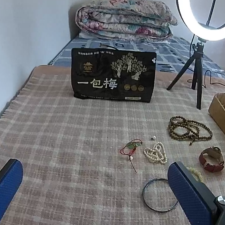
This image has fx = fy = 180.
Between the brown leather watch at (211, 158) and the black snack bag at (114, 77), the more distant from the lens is the black snack bag.
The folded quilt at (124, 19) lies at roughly 111.5 centimetres from the camera.
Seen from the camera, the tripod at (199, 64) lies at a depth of 46.1 centimetres.
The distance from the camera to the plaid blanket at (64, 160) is 33.7 centimetres.
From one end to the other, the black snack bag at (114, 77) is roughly 23.8 centimetres.
